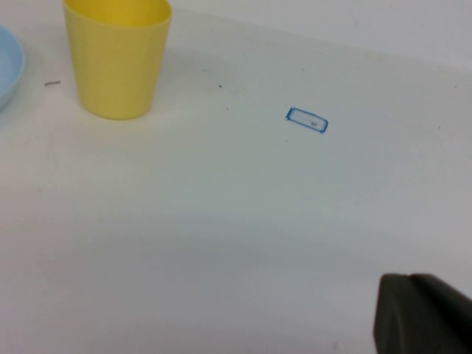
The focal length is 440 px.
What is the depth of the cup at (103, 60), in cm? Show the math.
Actual size ≈ 6.1 cm
Edges: (72, 60), (162, 60)
Size in pixels = 162 - 72 = 90 px
Distance = focal length · actual size / size in pixels = 440 · 6.1 / 90 = 29.8 cm
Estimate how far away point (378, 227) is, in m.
0.32
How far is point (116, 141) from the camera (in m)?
0.32
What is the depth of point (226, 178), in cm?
31.6
